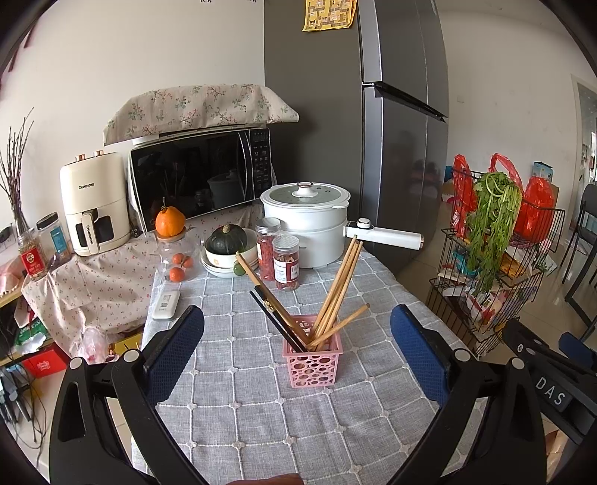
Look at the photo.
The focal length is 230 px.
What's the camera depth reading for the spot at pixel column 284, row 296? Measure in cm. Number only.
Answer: 52.0
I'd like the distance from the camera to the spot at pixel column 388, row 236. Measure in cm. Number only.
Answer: 54.9
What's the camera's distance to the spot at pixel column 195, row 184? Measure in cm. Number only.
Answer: 61.5
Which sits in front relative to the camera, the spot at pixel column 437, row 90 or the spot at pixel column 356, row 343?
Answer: spot at pixel column 356, row 343
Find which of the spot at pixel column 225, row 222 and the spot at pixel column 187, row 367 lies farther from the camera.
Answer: spot at pixel column 225, row 222
